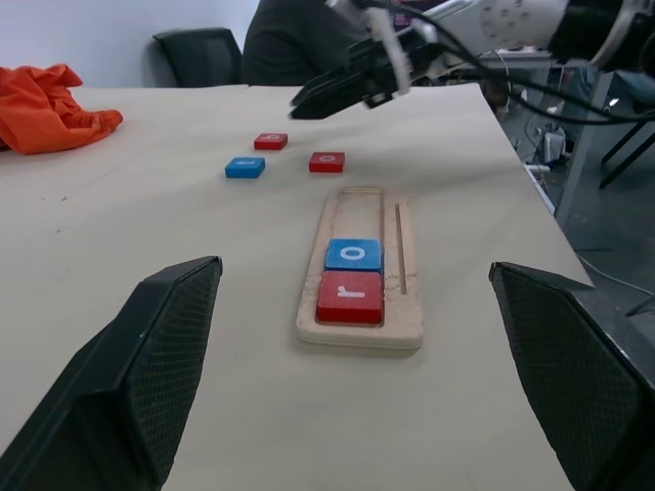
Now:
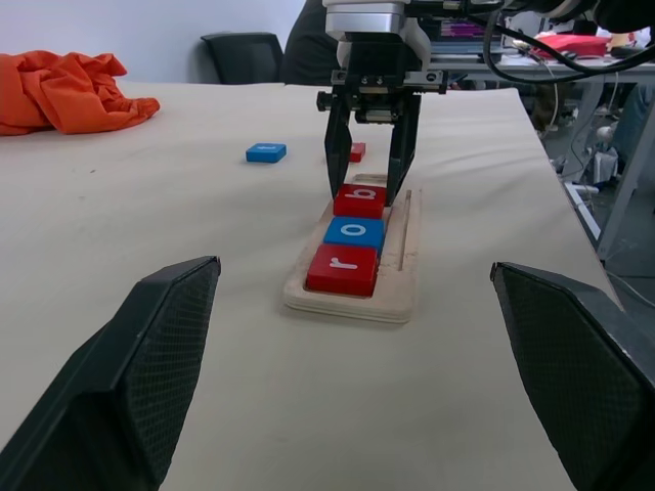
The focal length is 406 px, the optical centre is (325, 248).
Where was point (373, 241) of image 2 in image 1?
[374, 265]
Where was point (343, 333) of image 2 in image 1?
[360, 364]
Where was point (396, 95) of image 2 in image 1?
moved
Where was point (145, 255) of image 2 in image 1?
hidden
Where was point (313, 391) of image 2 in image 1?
[345, 429]
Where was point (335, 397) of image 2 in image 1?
[366, 433]
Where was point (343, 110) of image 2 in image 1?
moved
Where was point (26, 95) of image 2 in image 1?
out of view
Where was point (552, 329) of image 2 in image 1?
on the gripper
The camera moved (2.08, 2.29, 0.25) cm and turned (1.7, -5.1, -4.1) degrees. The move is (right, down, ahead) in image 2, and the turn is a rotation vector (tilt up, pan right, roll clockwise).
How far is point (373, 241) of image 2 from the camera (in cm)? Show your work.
Same point in image 1: (374, 265)
Lens distortion: small
Without the rotation = (374, 265) rotated by (-1.7, 5.1, 4.1) degrees = (409, 282)
Disparity in y = 282 - 241 = 41 px
Pixels from centre = 282 - 248 = 34 px
Depth = (focal length * move down - pixels from centre * move ahead) / disparity = (406 * 2.29 - 34 * 0.25) / 41 = (929.74 - 8.5) / 41 = 921.24 / 41 = 22.5 cm
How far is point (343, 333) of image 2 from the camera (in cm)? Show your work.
Same point in image 1: (360, 364)
Lens distortion: small
Without the rotation = (360, 364) rotated by (-1.7, 5.1, 4.1) degrees = (388, 382)
Disparity in y = 382 - 333 = 49 px
Pixels from centre = 382 - 248 = 134 px
Depth = (focal length * move down - pixels from centre * move ahead) / disparity = (406 * 2.29 - 134 * 0.25) / 49 = (929.74 - 33.5) / 49 = 896.24 / 49 = 18.3 cm
